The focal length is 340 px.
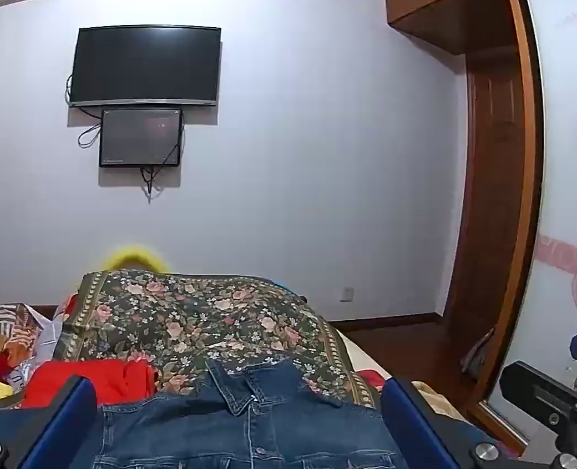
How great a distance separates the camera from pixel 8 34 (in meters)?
1.12

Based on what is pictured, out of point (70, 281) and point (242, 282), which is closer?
point (242, 282)

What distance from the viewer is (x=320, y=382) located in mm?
637

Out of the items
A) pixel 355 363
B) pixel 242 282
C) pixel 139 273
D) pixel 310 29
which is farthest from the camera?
pixel 310 29

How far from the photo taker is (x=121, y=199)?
154.1cm

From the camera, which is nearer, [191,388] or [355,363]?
[191,388]

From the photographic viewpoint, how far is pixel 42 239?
4.628 ft

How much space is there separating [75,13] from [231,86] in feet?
3.17

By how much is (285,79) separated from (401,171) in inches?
36.32

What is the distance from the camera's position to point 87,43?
1267 mm

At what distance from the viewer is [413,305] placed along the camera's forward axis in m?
2.37

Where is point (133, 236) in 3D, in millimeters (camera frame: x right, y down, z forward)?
(-773, -6, 1596)

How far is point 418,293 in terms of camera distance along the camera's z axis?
2.36 metres

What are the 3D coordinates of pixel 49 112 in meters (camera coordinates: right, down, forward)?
(-1.143, -0.663, 1.317)

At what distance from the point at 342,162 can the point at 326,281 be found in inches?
28.00

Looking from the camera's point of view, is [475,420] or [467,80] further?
[467,80]

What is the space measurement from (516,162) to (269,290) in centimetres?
175.2

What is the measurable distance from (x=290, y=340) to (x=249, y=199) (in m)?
1.06

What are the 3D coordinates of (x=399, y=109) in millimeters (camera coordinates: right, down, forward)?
(728, -810, 2015)

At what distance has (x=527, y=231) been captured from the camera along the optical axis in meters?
1.09

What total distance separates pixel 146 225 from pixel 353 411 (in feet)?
4.59

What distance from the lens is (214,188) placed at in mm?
1704

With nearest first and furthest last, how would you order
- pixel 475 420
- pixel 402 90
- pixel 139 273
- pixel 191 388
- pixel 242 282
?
1. pixel 191 388
2. pixel 139 273
3. pixel 242 282
4. pixel 475 420
5. pixel 402 90
